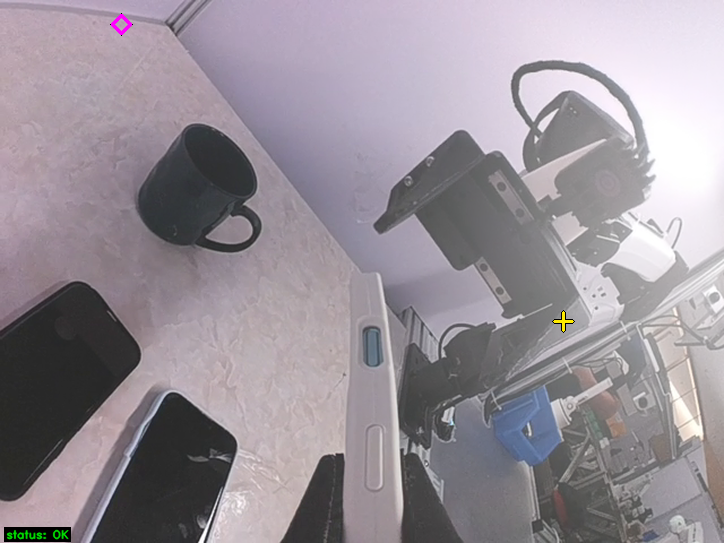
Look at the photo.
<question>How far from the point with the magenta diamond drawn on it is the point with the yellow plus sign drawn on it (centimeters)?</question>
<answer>about 66.1 cm</answer>
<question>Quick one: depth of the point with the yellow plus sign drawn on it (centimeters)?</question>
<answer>about 20.4 cm</answer>
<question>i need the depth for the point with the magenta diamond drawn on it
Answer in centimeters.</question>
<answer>about 43.8 cm</answer>
